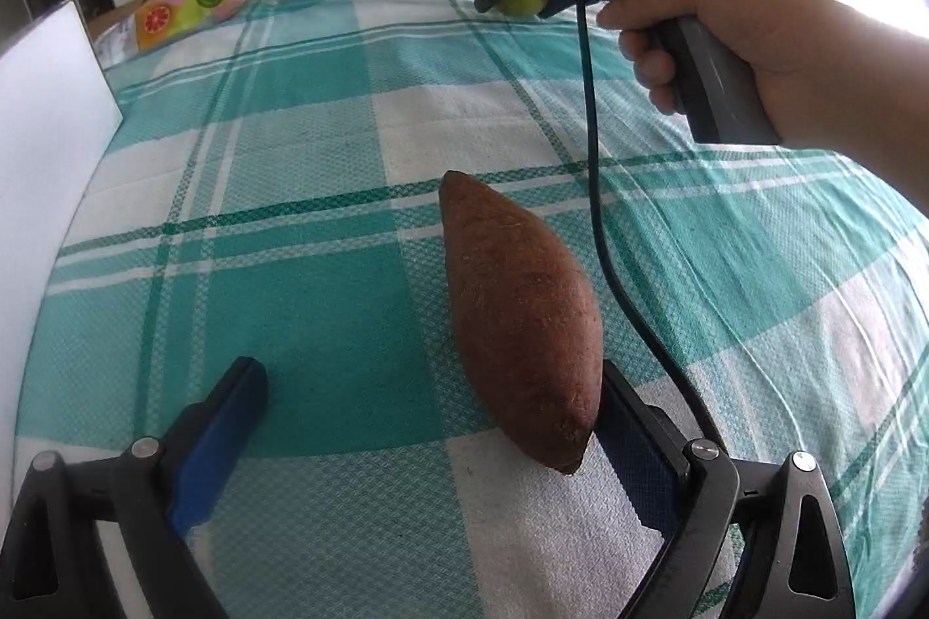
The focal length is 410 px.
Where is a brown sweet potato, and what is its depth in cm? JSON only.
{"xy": [528, 326], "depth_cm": 8.6}
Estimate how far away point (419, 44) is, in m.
0.24
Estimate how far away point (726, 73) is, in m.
0.12
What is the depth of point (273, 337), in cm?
12.2
